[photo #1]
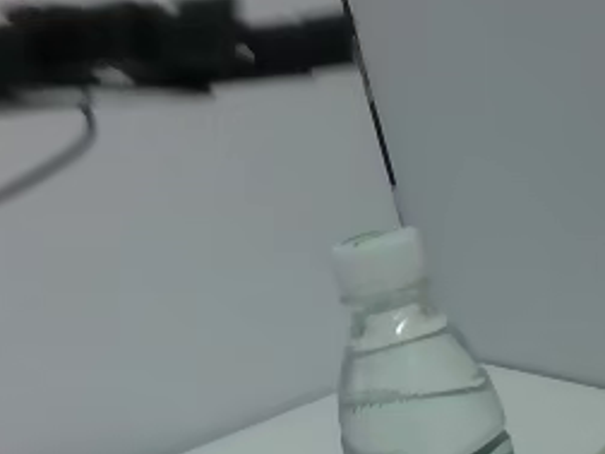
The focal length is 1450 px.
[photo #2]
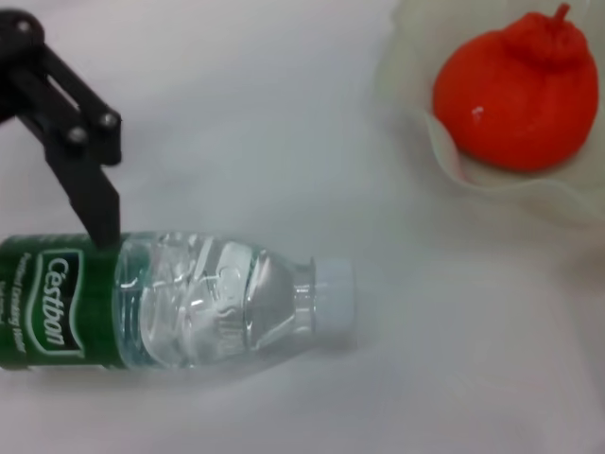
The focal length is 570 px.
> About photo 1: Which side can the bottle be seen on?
right
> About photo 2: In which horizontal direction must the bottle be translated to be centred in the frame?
right
